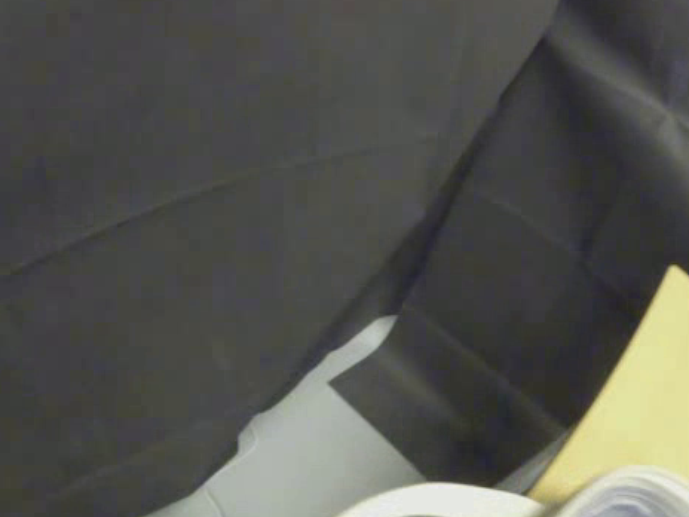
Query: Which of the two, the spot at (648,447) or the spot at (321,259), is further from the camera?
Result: the spot at (321,259)
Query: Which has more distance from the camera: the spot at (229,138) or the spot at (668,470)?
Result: the spot at (229,138)
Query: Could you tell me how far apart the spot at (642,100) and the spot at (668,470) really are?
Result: 76.4 centimeters
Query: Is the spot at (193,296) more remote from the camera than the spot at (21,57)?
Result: yes
